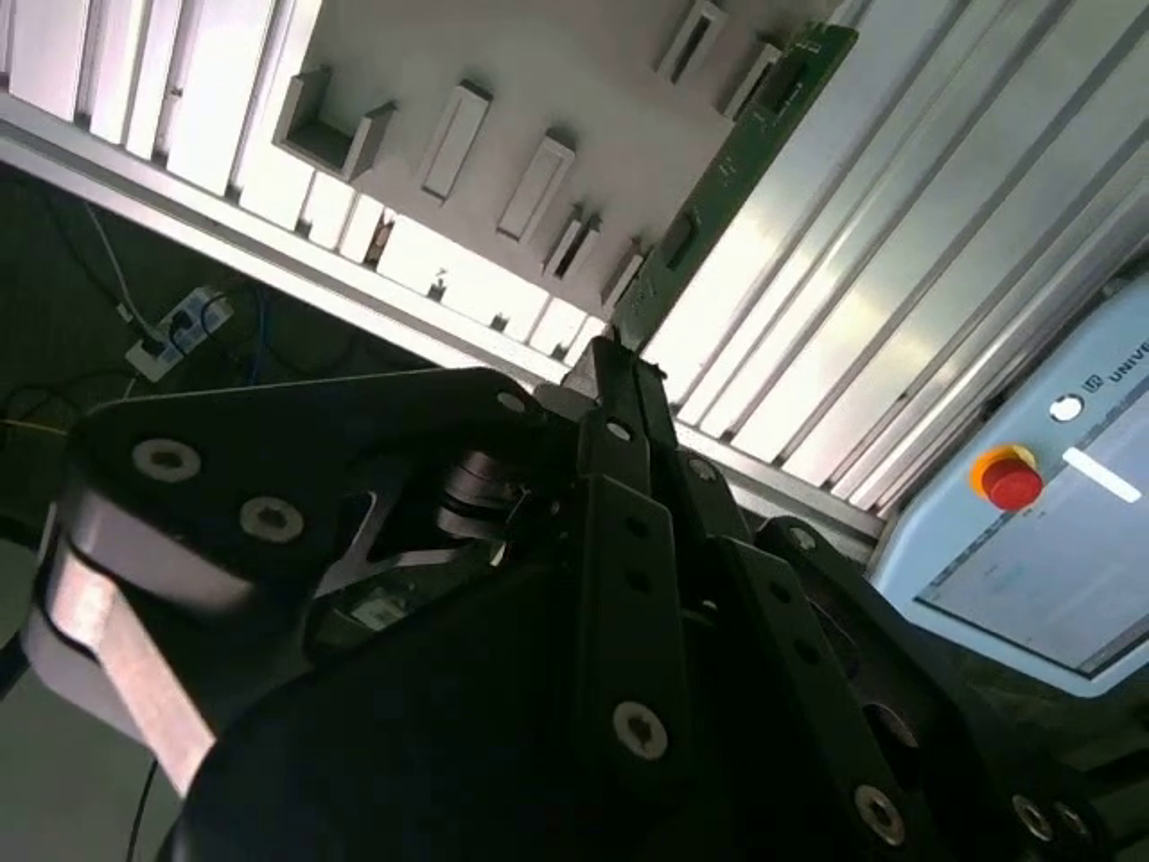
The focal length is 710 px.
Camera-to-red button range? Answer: 399 mm
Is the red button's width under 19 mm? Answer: No
